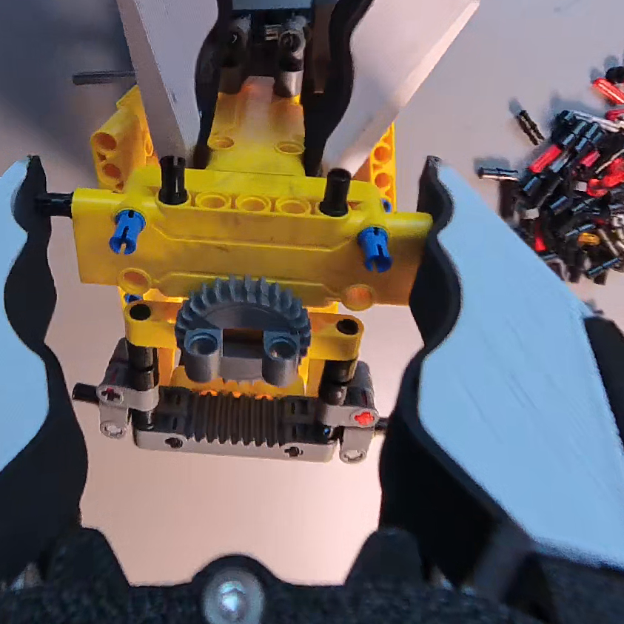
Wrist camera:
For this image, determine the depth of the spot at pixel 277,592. roughly 0.058 m
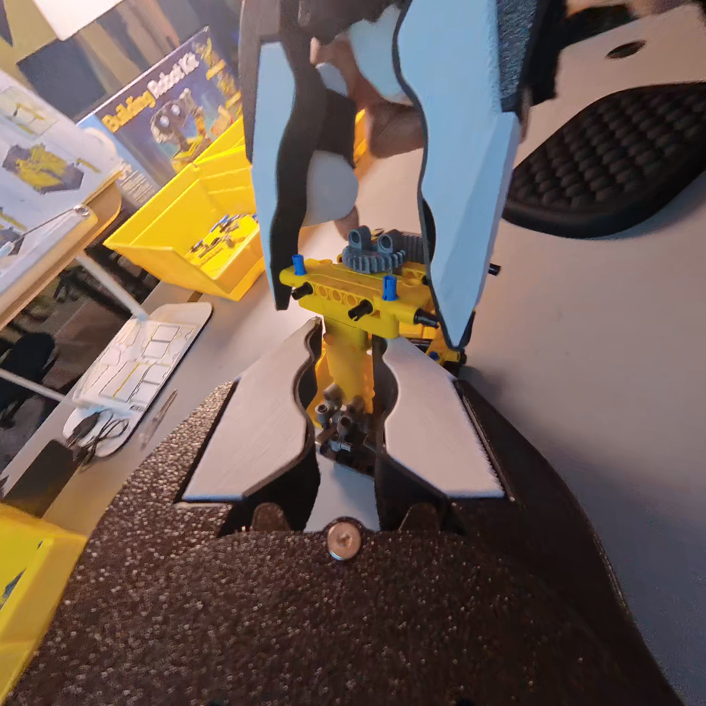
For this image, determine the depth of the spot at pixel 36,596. roughly 0.213 m
